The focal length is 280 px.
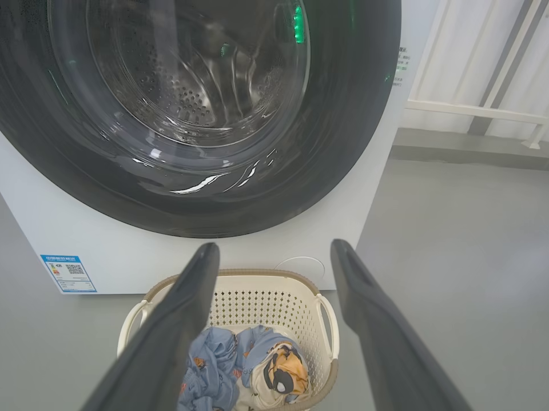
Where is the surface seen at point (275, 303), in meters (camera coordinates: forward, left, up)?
(0.529, -0.003, -0.181)

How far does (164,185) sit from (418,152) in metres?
1.172

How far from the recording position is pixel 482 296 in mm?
649

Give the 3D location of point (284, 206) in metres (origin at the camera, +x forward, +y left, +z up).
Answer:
(0.410, -0.015, -0.002)

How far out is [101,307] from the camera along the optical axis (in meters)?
0.561

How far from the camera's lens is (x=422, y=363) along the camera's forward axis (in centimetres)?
6.2

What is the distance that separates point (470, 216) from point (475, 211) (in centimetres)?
4.5

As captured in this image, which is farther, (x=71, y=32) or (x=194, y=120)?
(x=194, y=120)

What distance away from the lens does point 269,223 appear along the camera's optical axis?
1.406ft

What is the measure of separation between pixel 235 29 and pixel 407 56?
21.6 centimetres

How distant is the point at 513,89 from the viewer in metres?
1.204

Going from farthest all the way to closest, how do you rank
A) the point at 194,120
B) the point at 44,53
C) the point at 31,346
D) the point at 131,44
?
the point at 31,346 → the point at 194,120 → the point at 131,44 → the point at 44,53

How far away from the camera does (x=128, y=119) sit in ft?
1.278

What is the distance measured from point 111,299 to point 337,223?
469 mm

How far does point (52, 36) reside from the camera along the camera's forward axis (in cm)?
30.5

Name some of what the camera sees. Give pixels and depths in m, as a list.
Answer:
- door [351,114]: 0.338 m

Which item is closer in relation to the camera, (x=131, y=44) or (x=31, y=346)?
(x=131, y=44)

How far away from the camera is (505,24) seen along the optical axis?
1055 millimetres
